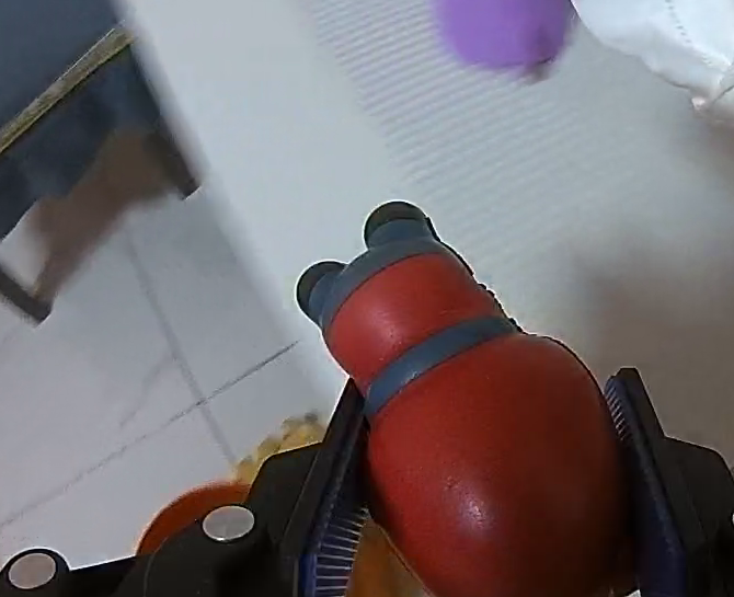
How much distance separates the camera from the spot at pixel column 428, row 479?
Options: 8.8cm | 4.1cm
8.8cm
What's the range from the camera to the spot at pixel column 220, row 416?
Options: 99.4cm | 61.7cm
99.4cm
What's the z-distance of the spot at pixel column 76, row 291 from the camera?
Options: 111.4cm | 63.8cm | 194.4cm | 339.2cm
111.4cm
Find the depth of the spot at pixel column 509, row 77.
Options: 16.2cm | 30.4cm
30.4cm
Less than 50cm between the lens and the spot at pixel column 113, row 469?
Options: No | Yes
No
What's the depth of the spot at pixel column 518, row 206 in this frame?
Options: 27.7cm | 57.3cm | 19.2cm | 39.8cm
27.7cm
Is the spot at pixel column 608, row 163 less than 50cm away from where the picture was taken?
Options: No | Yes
Yes
